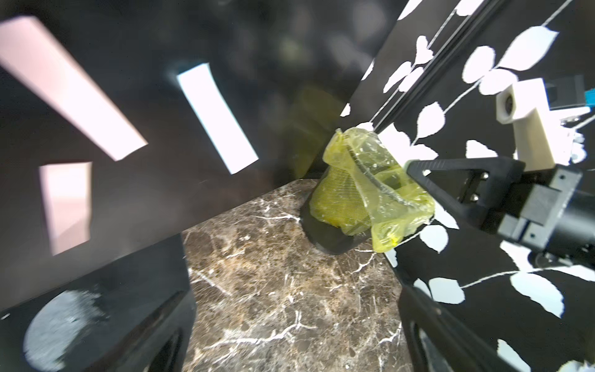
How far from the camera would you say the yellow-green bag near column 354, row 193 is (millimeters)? 471 millimetres
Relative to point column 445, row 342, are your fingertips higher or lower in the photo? higher
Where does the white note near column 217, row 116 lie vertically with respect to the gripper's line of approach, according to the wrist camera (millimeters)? 60 millimetres up
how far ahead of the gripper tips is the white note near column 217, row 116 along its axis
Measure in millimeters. 90 millimetres
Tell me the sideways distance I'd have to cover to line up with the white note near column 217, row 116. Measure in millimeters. 54 millimetres left
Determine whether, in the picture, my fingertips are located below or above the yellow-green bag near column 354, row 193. below
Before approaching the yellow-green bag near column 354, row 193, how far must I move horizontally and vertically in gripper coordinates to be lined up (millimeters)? 139 millimetres right; 148 millimetres down
